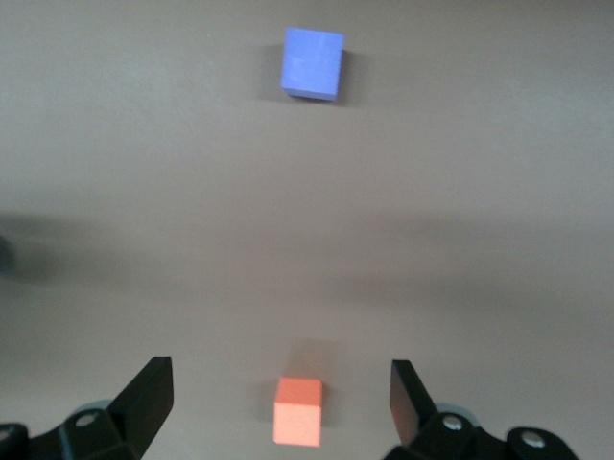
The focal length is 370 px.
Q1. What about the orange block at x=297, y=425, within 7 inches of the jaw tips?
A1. no

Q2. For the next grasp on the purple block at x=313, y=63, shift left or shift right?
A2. right

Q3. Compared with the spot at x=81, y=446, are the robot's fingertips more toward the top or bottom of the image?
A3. top

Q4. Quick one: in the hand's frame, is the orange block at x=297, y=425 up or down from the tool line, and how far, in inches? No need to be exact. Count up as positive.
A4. -9

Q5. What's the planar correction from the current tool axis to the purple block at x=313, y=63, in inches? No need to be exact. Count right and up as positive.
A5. 1, 8

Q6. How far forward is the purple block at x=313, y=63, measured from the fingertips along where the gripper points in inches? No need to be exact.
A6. 10

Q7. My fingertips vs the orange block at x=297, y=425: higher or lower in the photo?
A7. higher

